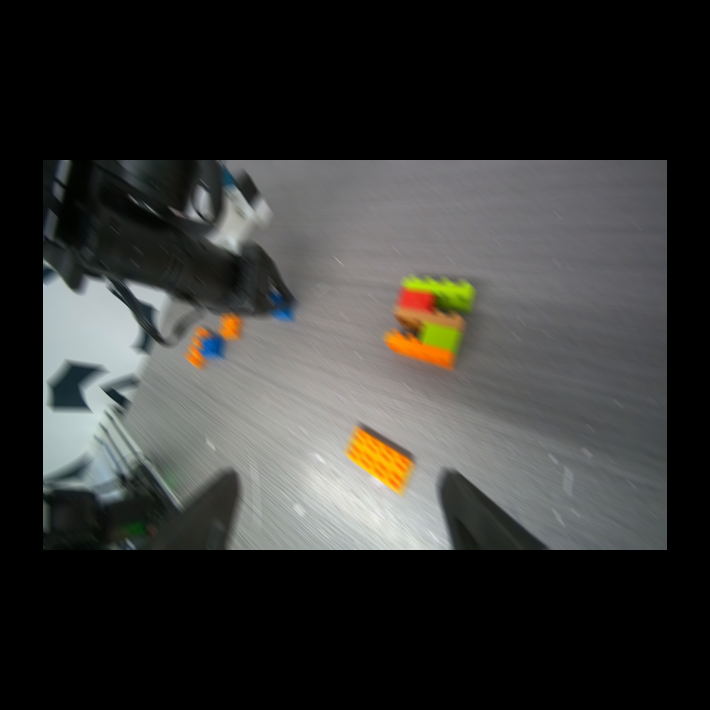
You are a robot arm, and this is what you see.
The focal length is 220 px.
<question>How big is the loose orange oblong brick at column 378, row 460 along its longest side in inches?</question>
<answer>2.5 inches.</answer>
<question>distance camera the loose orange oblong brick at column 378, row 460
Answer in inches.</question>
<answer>8.9 inches.</answer>
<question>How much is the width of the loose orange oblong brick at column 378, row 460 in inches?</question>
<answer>1.3 inches.</answer>
